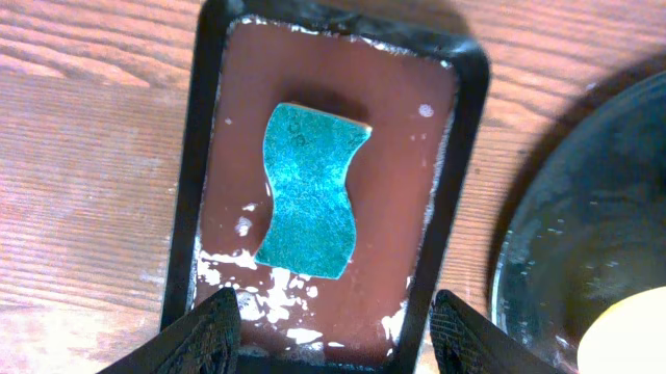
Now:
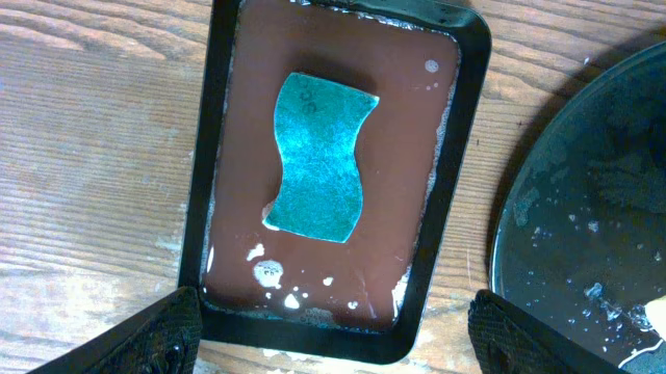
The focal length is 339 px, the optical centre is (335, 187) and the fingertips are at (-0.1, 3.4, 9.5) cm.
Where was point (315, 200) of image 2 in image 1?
[306, 236]
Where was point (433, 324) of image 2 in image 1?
[430, 360]
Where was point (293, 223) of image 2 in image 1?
[284, 260]
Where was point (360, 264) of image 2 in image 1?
[355, 300]
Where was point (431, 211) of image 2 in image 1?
[428, 243]
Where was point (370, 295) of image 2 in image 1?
[365, 331]
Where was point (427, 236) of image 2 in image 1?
[424, 268]
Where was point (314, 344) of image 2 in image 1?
out of view
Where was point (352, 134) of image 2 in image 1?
[342, 166]
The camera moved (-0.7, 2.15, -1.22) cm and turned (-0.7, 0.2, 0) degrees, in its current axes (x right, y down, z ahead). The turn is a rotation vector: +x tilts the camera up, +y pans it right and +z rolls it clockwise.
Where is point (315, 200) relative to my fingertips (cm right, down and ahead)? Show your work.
Same point in image 1: (306, 236)
Lens distortion: small
Without the rotation = (306, 236) rotated by (0.7, -0.2, 0) degrees = (305, 232)
Disparity in y = 232 - 200 = 32 px
Pixels from centre = 232 - 187 = 45 px
Depth = (focal length · move down - pixels from centre · move ahead) / disparity = (339 · 2.15 - 45 · (-1.22)) / 32 = (728.85 - (-54.9)) / 32 = 783.75 / 32 = 24.5 cm
Right of the camera = (x - centre x) · depth / focal length = (315 - 335) · 24.5 / 339 = -1.4 cm
Down from the camera = (y - centre y) · depth / focal length = (200 - 187) · 24.5 / 339 = 0.9 cm
From the fingertips = (right, down, depth) - fingertips = (-1.4, 0.9, 24.5) - (-0.1, 3.4, 9.5) = (-1.3, -2.5, 15.0) cm
Between the fingers? no
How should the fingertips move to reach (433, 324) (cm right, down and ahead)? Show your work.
Same point in image 1: (430, 360)
Lens distortion: small
Without the rotation = (430, 360) rotated by (0.7, -0.2, 0) degrees = (428, 355)
Disparity in y = 355 - 324 = 31 px
Pixels from centre = 355 - 187 = 168 px
Depth = (focal length · move down - pixels from centre · move ahead) / disparity = (339 · 2.15 - 168 · (-1.22)) / 31 = (728.85 - (-204.96)) / 31 = 933.81 / 31 = 30.1 cm
Right of the camera ≈ 8.8 cm
Down from the camera ≈ 12.3 cm
From the fingertips = (right, down, depth) - fingertips = (8.8, 12.3, 30.1) - (-0.1, 3.4, 9.5) = (8.9, 8.9, 20.6) cm
Between the fingers? no
